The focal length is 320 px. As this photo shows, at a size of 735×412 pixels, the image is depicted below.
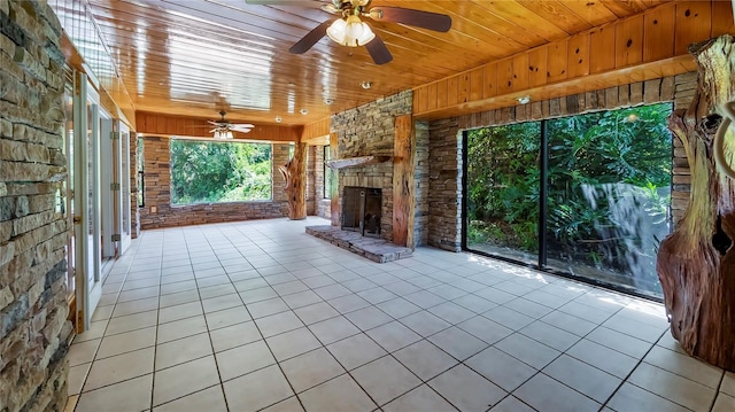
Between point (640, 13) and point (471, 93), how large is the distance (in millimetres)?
1582

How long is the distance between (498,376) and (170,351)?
6.74 feet

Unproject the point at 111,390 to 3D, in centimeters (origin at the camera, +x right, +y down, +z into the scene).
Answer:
(-136, 98, 172)

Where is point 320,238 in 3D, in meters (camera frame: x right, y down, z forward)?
(-0.84, 0.58, 5.81)

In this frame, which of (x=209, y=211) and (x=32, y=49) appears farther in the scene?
(x=209, y=211)

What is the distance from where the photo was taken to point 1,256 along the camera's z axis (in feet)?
3.51

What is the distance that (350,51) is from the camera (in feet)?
10.6

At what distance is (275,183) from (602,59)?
24.5ft

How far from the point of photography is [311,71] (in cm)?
389

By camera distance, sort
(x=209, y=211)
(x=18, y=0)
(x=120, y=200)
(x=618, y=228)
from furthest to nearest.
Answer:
(x=209, y=211), (x=120, y=200), (x=618, y=228), (x=18, y=0)

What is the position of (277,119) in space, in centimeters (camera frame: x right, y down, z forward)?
(-201, -192, 722)

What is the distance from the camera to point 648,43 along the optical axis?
2479mm

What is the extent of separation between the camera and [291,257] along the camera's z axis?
4.50 m

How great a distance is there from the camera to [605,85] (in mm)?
3084

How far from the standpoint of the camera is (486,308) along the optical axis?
2.81m

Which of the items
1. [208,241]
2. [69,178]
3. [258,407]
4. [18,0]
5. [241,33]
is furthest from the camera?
[208,241]

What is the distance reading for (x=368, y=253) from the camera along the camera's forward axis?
14.7ft

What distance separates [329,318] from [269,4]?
86.7 inches

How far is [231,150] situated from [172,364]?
7.53 m

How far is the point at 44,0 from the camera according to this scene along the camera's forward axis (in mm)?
1386

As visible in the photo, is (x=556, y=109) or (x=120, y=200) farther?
(x=120, y=200)

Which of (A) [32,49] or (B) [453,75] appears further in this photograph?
(B) [453,75]

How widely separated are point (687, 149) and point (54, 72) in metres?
3.71
